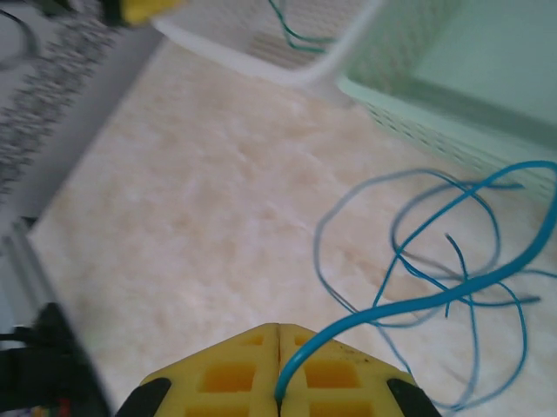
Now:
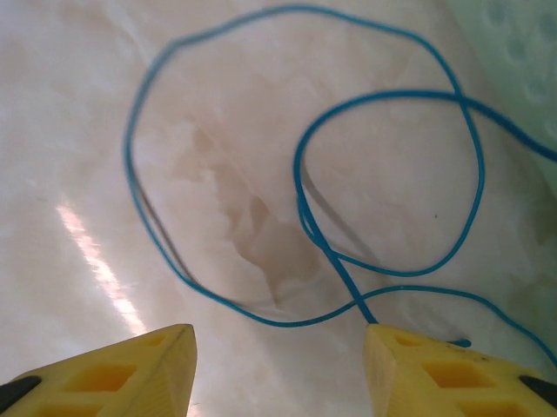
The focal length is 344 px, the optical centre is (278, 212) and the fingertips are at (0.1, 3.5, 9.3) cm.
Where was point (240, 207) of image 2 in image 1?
[377, 277]
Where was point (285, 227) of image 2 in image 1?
[402, 277]
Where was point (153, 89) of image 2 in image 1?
[320, 244]
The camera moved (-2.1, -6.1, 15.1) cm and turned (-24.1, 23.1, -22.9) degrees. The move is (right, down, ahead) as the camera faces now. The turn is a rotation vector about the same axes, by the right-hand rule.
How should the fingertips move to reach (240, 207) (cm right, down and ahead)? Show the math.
Same point in image 1: (377, 277)
Lens distortion: small
With the camera's turn undone = (377, 277) rotated by (24.1, -23.1, 22.9) degrees = (234, 137)
Disparity in y = 137 − 207 = -70 px
Pixels from centre = 137 − 212 = -75 px
Depth = (focal length × move down − pixels from centre × move ahead) ÷ disparity = (344 × (-6.1) − (-75) × 15.1) ÷ (-70) = (-2098.4 − (-1132.5)) ÷ (-70) = -965.9 ÷ (-70) = 13.8 cm
Right of the camera = (x − centre x) × depth ÷ focal length = (240 − 278) × 13.8 ÷ 344 = -1.5 cm
Down from the camera = (y − centre y) × depth ÷ focal length = (207 − 212) × 13.8 ÷ 344 = -0.2 cm
Offset = (right, down, depth) − fingertips = (-1.5, -0.2, 13.8) − (0.1, 3.5, 9.3) = (-1.6, -3.7, 4.5) cm
If I closed now, would that point be between the fingertips? no
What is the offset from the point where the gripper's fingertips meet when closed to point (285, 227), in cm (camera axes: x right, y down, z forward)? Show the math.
Same point in image 1: (402, 277)
Lens distortion: small
With the camera's turn undone = (402, 277) rotated by (24.1, -23.1, 22.9) degrees = (255, 146)
Disparity in y = 146 − 227 = -81 px
Pixels from centre = 146 − 212 = -66 px
Depth = (focal length × move down − pixels from centre × move ahead) ÷ disparity = (344 × (-6.1) − (-66) × 15.1) ÷ (-81) = (-2098.4 − (-996.6)) ÷ (-81) = -1101.8 ÷ (-81) = 13.6 cm
Right of the camera = (x − centre x) × depth ÷ focal length = (285 − 278) × 13.6 ÷ 344 = 0.3 cm
Down from the camera = (y − centre y) × depth ÷ focal length = (227 − 212) × 13.6 ÷ 344 = 0.6 cm
Offset = (right, down, depth) − fingertips = (0.3, 0.6, 13.6) − (0.1, 3.5, 9.3) = (0.2, -2.9, 4.3) cm
If I closed now, would that point be between the fingertips? no
